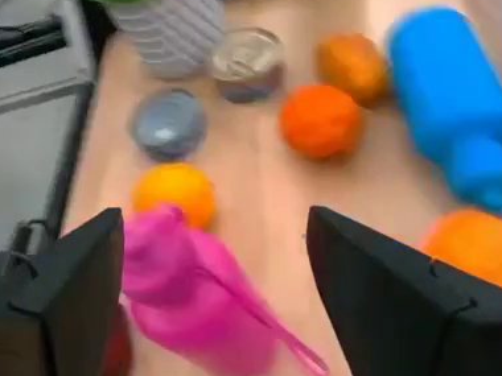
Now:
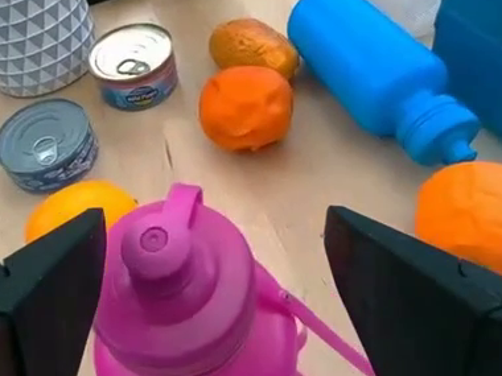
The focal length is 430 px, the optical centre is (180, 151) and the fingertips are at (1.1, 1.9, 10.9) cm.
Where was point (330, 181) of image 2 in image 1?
[379, 191]
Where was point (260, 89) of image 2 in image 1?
[325, 113]
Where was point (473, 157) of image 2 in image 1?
[500, 207]
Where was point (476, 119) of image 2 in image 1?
out of view
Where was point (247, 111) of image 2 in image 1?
[311, 129]
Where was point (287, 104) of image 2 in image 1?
[352, 126]
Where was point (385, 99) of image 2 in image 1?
[444, 136]
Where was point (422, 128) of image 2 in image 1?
[465, 171]
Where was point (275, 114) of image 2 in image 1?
[336, 135]
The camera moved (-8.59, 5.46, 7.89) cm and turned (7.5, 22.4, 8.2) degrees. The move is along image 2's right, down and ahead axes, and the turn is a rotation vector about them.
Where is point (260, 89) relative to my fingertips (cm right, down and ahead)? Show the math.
Same point in image 1: (325, 113)
Lens distortion: small
With the camera's turn undone = (325, 113) rotated by (-7.5, -22.4, -8.2) degrees = (149, 163)
Disparity in x = 149 − 260 = -111 px
Pixels from centre = 149 − 180 = -31 px
Depth = (focal length × move right − pixels from centre × move ahead) / disparity = (430 × (-8.59) − (-31) × 7.89) / (-111) = (-3693.7 − (-244.59)) / (-111) = -3449.11 / (-111) = 31.1 cm
Right of the camera = (x − centre x) × depth / focal length = (260 − 180) × 31.1 / 430 = 5.8 cm
Down from the camera = (y − centre y) × depth / focal length = (89 − 151) × 31.1 / 430 = -4.5 cm
From the fingertips = (right, down, depth) − fingertips = (5.8, -4.5, 31.1) − (1.1, 1.9, 10.9) = (4.7, -6.4, 20.2) cm
Would the fingertips close on that exact spot? no
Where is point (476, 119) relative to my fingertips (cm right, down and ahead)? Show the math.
Same point in image 1: out of view, so can't triangulate
Depth ≈ 27.8 cm
Right of the camera ≈ 19.4 cm
Down from the camera ≈ -2.1 cm
From the fingertips = (right, down, depth) − fingertips = (19.4, -2.1, 27.8) − (1.1, 1.9, 10.9) = (18.3, -4.0, 16.9) cm
Would the fingertips close on that exact spot? no
